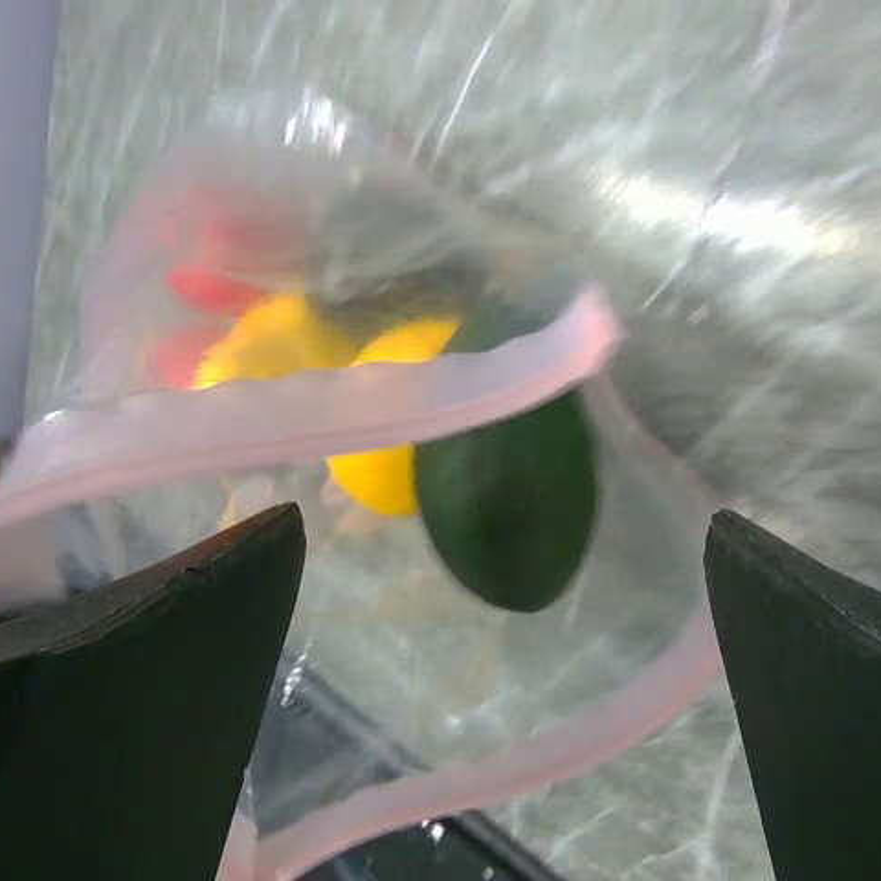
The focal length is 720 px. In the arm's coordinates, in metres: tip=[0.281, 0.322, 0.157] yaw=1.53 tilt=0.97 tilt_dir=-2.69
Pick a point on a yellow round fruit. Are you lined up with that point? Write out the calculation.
Yellow round fruit: at (377, 478)
Spot straight below the gripper: (731, 465)
Error right in the image ≈ -0.115 m
Error up in the image ≈ -0.006 m
Image right, in the arm's axes = (cos(yaw), sin(yaw)) = (cos(1.53), sin(1.53)) = (0.041, 0.999)
Image up, in the arm's axes = (-sin(yaw), cos(yaw)) = (-0.999, 0.041)
Move = error right × image right + error up × image up = -0.115 × (0.041, 0.999) + (-0.006) × (-0.999, 0.041) = (0.001, -0.115) m
Goal = tip + move = (0.281, 0.322) + (0.001, -0.115) = (0.282, 0.207) m
Distance to move = √(0.001² + (-0.115)²) = 0.115 m
Lined up (within 0.02 m)? 0.115 ≥ 0.02, so no
